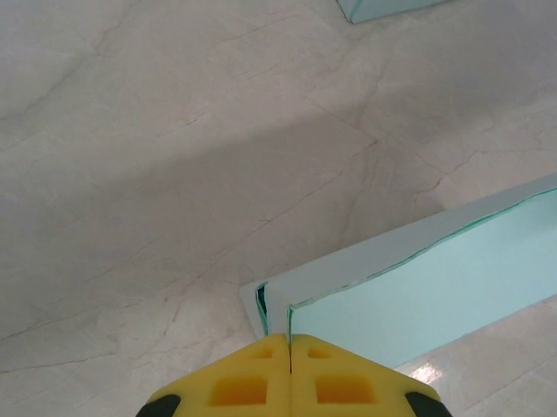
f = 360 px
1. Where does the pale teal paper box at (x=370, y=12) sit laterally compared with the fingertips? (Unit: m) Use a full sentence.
The left-right offset of the pale teal paper box at (x=370, y=12) with respect to the end effector is 0.060 m to the right.
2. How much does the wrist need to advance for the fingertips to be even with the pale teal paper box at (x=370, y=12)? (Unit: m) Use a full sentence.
The pale teal paper box at (x=370, y=12) lies ahead of the gripper tips, along the gripper axis, by 0.234 m.
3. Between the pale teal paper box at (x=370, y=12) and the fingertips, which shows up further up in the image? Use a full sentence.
The pale teal paper box at (x=370, y=12) is further up in the image.
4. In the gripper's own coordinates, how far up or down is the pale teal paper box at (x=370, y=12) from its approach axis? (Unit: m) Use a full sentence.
Seen from the wrist camera, the pale teal paper box at (x=370, y=12) sits off the gripper axis vertically, at 0.094 m up.
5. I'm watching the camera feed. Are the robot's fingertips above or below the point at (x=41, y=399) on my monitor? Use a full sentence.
In the picture, the robot's fingertips are above the point at (x=41, y=399).
